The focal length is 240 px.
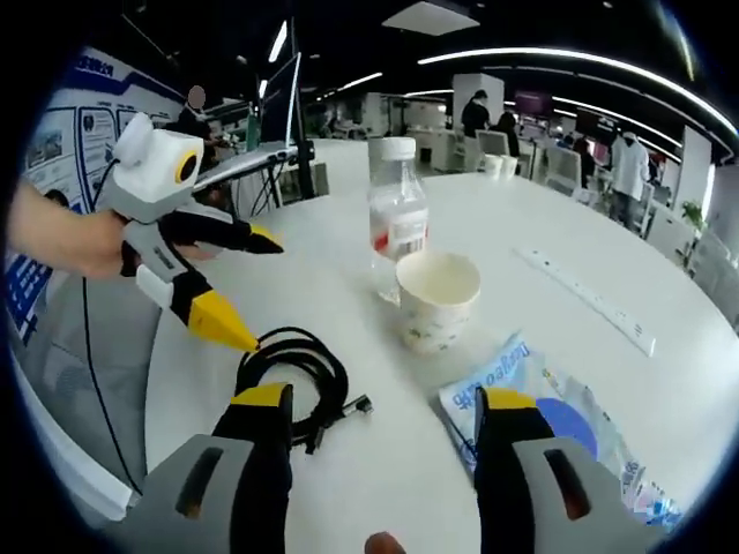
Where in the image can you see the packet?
[542, 405]

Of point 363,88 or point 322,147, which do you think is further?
point 363,88

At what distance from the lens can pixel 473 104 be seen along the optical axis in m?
2.363

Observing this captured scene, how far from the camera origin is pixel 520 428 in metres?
0.062

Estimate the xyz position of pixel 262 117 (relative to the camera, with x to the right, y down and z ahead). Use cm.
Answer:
(-39.4, -54.6, 60.3)

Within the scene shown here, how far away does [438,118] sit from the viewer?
446.6 cm

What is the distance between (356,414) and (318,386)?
0.042 metres

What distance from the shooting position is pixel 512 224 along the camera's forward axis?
45.2 centimetres

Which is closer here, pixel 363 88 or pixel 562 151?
pixel 562 151

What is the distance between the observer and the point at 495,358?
18.2cm

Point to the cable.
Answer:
(298, 375)

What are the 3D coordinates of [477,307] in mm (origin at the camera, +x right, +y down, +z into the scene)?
(112, 31, 269)

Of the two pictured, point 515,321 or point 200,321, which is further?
point 515,321

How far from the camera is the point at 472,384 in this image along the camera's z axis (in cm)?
17.3

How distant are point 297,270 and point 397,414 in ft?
0.814

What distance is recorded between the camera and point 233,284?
0.322 m

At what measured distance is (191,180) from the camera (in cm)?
14.5

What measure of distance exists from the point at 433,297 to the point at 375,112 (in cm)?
562.9

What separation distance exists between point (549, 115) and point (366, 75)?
12.542 ft
